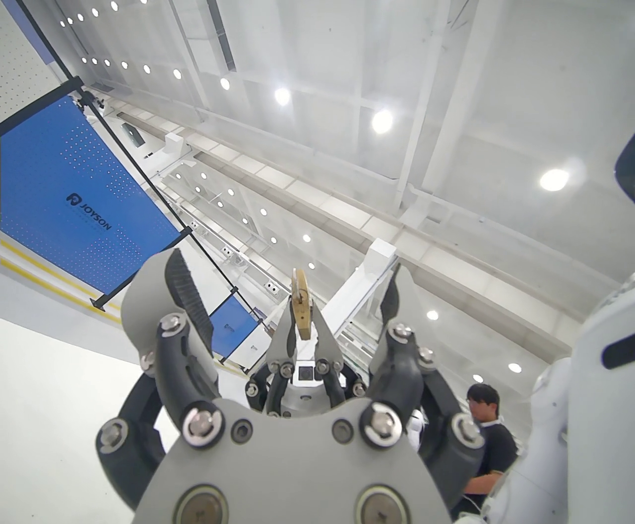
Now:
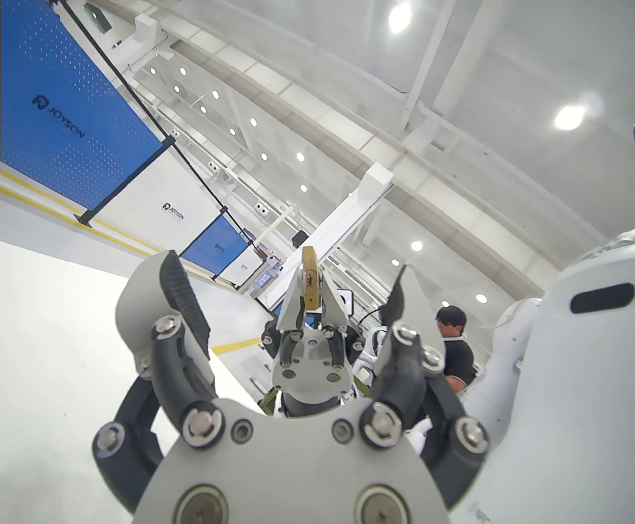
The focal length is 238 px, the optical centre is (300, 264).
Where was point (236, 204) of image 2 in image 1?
[247, 284]
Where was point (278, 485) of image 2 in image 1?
on the gripper
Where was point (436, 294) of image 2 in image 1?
[465, 368]
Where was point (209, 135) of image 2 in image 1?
[224, 225]
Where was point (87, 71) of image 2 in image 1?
[119, 175]
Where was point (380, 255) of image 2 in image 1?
hidden
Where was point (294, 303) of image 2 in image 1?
moved
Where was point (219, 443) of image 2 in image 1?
on the gripper
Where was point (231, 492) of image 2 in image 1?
on the gripper
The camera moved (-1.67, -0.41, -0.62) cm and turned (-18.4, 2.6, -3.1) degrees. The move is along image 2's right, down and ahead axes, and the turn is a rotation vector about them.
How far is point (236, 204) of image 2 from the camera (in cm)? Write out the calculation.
In image 1: (247, 284)
Lens distortion: small
With the camera's turn undone = (247, 284) rotated by (18.4, -2.6, 3.1) degrees = (235, 203)
Shift in x = 235 − 236 = -1 px, too small to triangulate
Estimated depth ≈ 718.6 cm
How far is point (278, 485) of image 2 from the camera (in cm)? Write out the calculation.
In image 1: it moves with the camera, so can't triangulate
Estimated depth ≈ 5.6 cm
